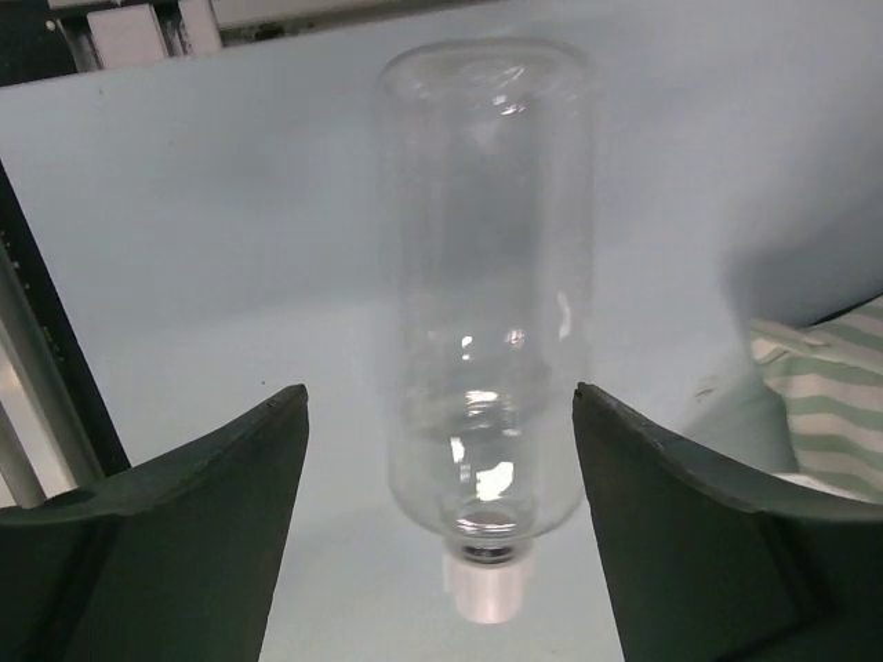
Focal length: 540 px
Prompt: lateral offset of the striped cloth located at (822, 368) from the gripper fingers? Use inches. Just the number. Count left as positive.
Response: -5.8

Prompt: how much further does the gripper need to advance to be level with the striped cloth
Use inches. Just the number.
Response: 1.5

